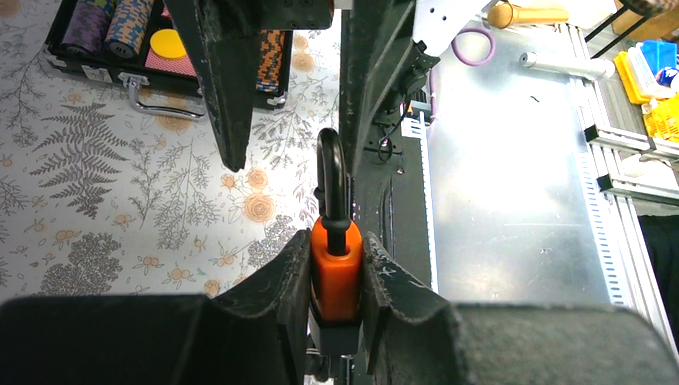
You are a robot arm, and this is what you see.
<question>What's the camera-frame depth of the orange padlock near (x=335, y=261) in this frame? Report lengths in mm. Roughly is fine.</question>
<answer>Approximately 122 mm</answer>
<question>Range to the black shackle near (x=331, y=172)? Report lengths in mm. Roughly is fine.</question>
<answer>Approximately 117 mm</answer>
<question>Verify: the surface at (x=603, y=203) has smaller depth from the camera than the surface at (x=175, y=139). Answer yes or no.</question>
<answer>No</answer>
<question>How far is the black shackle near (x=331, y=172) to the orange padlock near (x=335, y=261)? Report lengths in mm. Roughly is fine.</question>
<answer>Approximately 31 mm</answer>
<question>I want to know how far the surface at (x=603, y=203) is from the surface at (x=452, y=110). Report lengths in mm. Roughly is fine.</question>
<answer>Approximately 353 mm</answer>
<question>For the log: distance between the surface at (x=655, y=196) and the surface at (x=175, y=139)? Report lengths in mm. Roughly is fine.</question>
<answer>Approximately 903 mm</answer>
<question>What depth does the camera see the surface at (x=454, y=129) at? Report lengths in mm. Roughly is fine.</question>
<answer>Approximately 612 mm</answer>
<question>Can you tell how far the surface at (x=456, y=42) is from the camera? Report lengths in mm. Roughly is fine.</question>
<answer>Approximately 692 mm</answer>
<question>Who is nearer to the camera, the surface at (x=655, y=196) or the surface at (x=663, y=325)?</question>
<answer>The surface at (x=663, y=325)</answer>
